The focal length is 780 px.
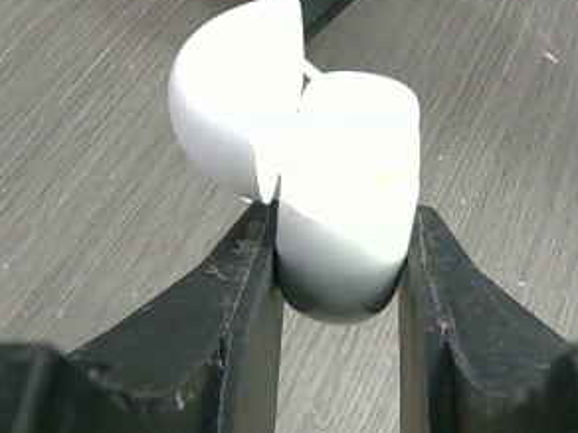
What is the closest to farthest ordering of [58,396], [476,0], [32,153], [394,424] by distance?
1. [58,396]
2. [394,424]
3. [32,153]
4. [476,0]

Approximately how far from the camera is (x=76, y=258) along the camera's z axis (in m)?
0.305

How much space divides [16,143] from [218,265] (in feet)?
0.789

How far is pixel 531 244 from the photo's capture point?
13.30 inches

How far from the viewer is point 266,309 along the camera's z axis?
11.3 cm

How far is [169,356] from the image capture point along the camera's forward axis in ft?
0.259

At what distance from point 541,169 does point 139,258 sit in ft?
0.615

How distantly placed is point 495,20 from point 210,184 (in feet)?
0.611

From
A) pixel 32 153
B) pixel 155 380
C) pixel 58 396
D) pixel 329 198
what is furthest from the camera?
pixel 32 153

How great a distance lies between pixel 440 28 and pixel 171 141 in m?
0.156

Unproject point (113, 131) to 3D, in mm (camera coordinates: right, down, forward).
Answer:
(-74, -37, 335)

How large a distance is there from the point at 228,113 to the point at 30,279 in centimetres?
21.4

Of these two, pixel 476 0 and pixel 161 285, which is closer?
pixel 161 285

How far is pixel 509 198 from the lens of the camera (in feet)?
1.141

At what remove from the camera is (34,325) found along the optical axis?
291 mm

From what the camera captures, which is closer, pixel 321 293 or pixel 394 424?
pixel 321 293

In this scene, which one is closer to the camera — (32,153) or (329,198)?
(329,198)

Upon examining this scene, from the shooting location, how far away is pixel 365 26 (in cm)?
38.6

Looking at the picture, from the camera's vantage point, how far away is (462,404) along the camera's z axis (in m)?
0.064

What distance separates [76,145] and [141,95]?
0.037 meters

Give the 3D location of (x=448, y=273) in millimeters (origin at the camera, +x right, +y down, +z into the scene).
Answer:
(22, 8, 105)

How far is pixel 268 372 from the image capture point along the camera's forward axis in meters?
0.122

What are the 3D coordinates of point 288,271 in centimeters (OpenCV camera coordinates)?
(0.0, 0.8, 11.5)
